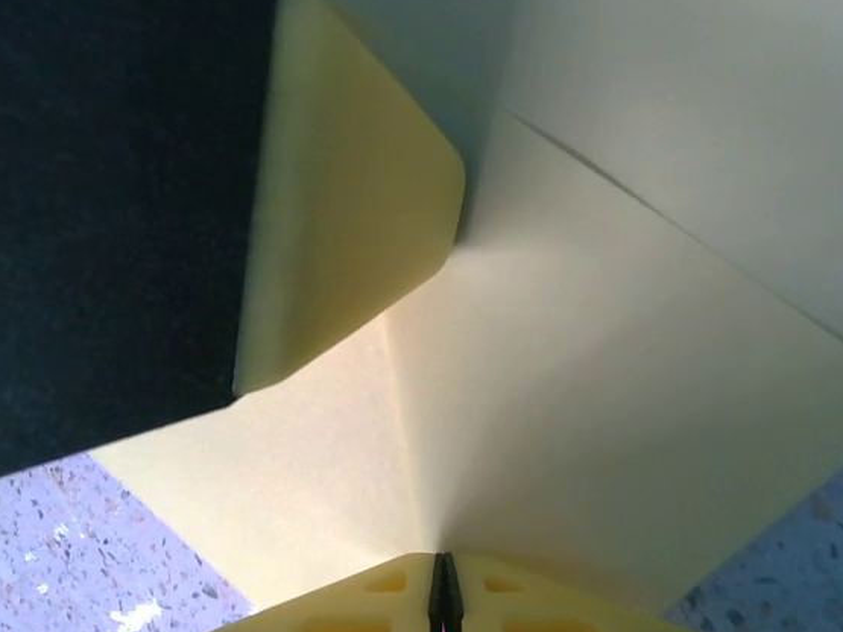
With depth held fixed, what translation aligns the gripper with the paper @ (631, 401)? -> Right by 2.5 centimetres and up by 3.3 centimetres
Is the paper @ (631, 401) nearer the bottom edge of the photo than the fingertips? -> No
